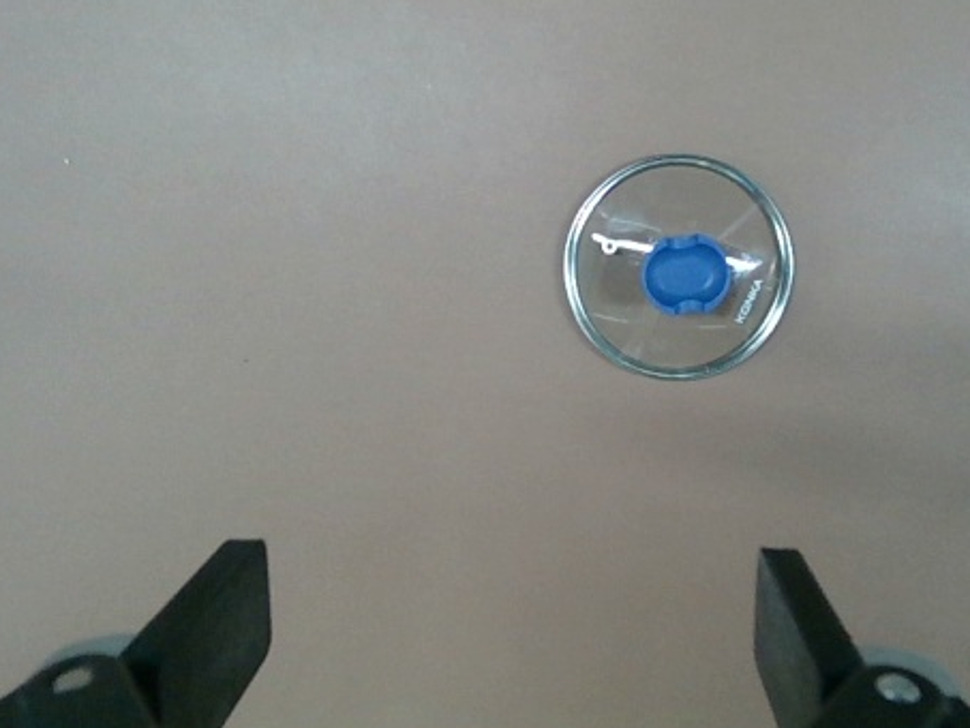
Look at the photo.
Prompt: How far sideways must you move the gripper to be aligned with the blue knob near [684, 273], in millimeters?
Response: Right 92mm

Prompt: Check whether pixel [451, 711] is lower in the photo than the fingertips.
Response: Yes

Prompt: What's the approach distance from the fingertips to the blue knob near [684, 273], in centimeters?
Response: 41.8cm

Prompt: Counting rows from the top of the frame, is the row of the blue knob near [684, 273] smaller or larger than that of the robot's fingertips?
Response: Smaller

